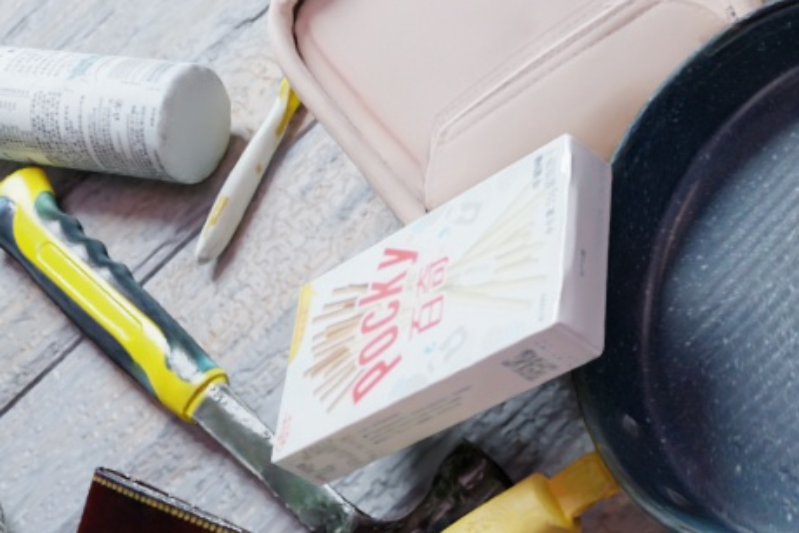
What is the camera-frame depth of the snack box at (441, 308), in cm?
59.9
